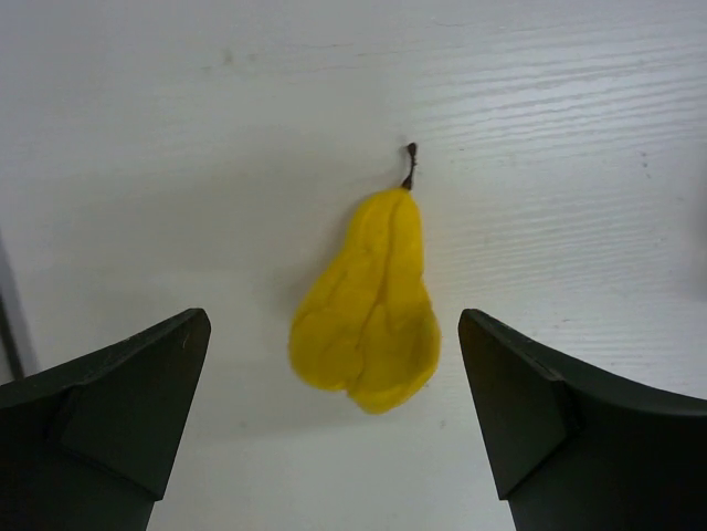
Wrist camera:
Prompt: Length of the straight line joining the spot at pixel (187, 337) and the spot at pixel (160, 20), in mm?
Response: 137 millimeters.

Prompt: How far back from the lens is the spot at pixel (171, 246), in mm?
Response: 203 millimeters.

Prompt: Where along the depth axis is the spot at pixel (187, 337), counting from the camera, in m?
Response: 0.135 meters.

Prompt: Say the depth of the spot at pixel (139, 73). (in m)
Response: 0.185 meters.

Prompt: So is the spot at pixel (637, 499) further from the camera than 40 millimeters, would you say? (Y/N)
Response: Y.

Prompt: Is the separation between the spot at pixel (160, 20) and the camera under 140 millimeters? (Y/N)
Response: N.

